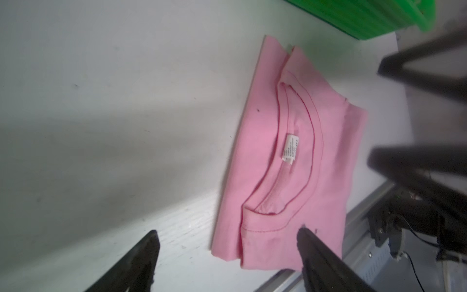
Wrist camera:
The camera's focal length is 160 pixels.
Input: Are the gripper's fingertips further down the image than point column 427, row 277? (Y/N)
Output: N.
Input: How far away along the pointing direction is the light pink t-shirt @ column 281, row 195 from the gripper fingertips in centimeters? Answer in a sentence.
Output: Moving straight along its axis, the tool tip reaches the level of the light pink t-shirt after 9.0 cm.
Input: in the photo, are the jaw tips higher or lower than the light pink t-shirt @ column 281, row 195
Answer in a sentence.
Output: In the photo, the jaw tips appear lower than the light pink t-shirt @ column 281, row 195.
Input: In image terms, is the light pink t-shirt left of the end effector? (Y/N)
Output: N
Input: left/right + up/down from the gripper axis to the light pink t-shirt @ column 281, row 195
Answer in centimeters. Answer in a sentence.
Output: The alignment correction needed for the light pink t-shirt @ column 281, row 195 in the gripper's own frame is 6.2 cm to the right and 5.5 cm down.
